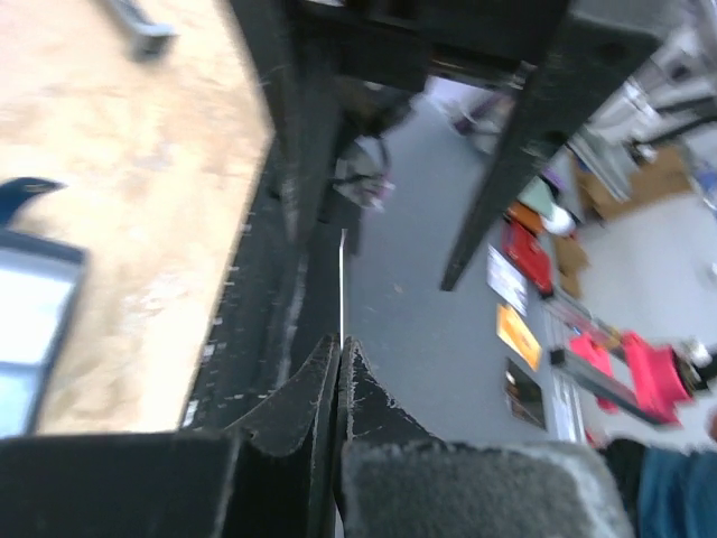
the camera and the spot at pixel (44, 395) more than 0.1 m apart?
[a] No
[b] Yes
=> b
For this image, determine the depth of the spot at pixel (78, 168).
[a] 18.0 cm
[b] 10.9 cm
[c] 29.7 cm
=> c
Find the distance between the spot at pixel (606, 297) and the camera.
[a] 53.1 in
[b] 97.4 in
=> b
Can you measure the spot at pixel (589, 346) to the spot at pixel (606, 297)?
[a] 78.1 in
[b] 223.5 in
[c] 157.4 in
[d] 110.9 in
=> a
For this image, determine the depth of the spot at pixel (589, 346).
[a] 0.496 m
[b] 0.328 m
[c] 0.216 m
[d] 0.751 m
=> d
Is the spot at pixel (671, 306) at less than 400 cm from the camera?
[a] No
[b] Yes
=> b
